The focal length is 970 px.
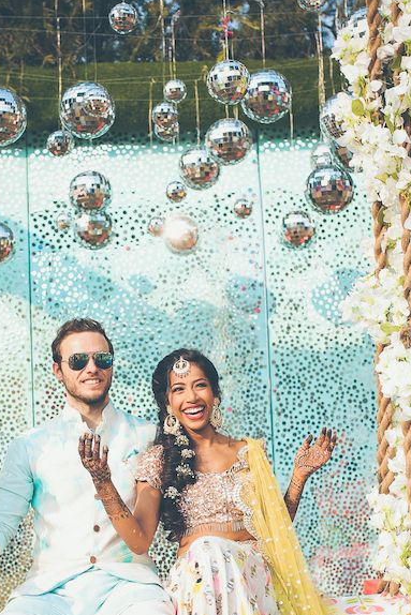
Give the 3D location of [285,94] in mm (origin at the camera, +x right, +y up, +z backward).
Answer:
(402, 1061, -4998)

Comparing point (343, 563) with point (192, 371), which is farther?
point (343, 563)

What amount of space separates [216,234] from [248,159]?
24.3 inches

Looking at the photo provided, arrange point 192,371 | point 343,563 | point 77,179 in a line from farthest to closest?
point 343,563 > point 77,179 > point 192,371

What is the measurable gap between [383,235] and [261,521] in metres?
1.13

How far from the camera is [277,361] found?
285 inches

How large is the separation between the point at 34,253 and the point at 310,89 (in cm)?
235

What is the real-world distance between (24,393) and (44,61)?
2815mm

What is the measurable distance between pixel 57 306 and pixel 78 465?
357 centimetres

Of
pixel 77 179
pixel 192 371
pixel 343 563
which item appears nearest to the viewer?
pixel 192 371

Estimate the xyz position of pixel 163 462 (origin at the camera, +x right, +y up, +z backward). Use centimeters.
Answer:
(-15, -57, -356)

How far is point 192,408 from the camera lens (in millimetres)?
3615

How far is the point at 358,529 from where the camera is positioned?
23.1 ft

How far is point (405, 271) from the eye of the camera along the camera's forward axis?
3503mm

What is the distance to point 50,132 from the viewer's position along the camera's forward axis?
732cm

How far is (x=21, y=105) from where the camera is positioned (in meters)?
4.55

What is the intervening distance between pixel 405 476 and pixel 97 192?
8.73 feet

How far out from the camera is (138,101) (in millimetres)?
7273

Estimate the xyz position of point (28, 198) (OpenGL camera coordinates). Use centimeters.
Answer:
(-131, 80, -726)

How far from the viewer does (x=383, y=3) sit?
3663 millimetres

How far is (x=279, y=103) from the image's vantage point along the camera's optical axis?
5.00 meters

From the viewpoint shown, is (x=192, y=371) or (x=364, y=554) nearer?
(x=192, y=371)
